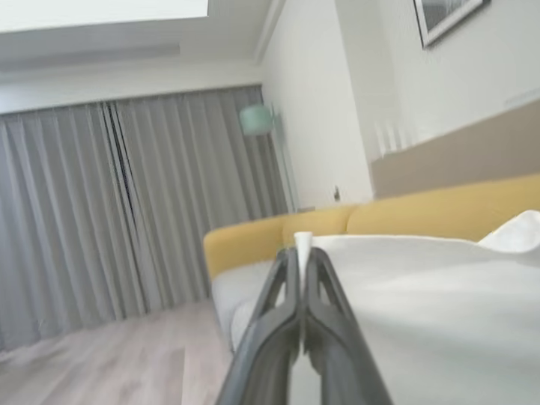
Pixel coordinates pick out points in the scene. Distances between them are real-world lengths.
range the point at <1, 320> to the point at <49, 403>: 1.91 meters.
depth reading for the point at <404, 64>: 1.93 meters.
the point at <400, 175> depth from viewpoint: 1.71 meters.
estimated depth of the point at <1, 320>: 3.25 meters.
